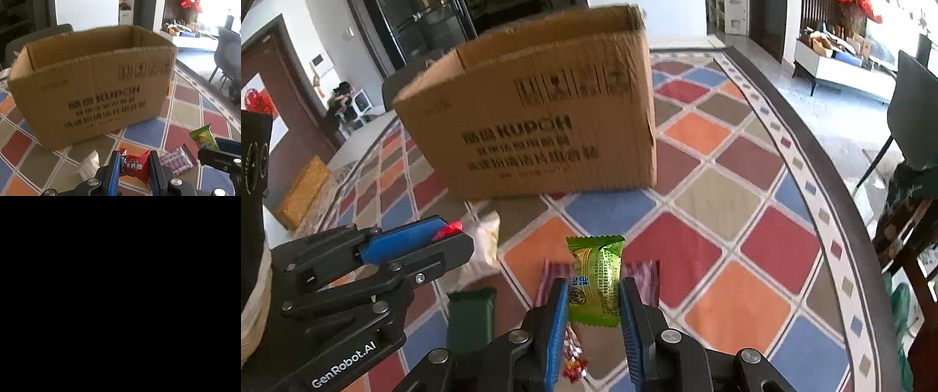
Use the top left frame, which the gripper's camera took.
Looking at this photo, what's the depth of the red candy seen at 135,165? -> About 10.4 cm
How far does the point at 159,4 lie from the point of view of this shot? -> About 215.8 cm
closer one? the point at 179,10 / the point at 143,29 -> The point at 143,29
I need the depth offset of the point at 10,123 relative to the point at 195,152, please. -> About 5.2 cm
